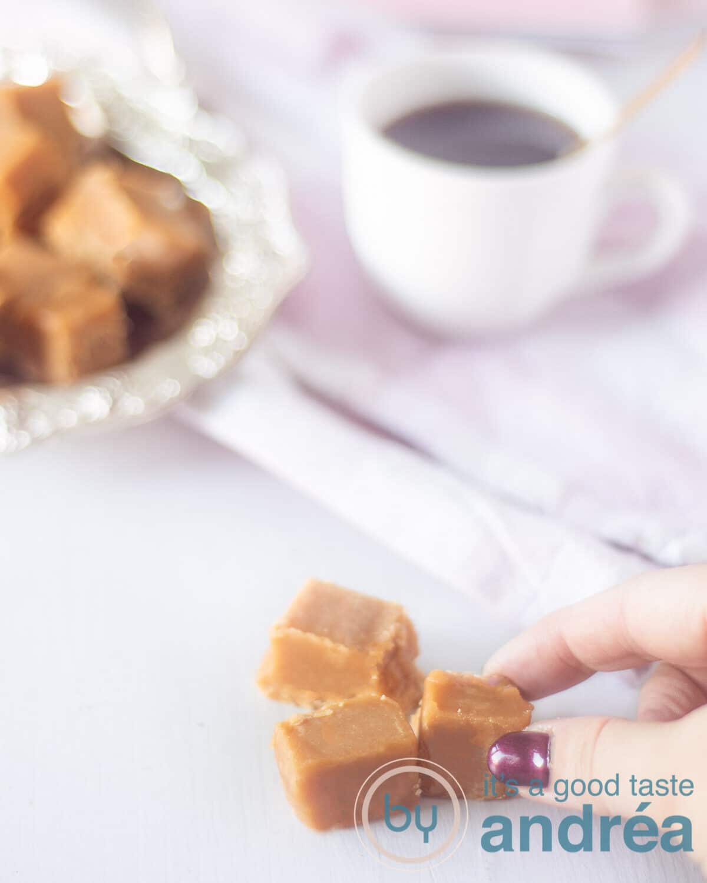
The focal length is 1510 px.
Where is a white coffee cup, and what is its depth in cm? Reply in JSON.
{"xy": [493, 210], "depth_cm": 38.1}
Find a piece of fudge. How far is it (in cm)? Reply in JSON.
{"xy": [135, 238], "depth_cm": 38.8}
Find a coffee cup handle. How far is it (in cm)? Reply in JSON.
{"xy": [656, 239], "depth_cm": 42.1}
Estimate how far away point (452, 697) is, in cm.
32.2
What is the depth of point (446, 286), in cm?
40.0
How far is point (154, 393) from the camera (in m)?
0.374
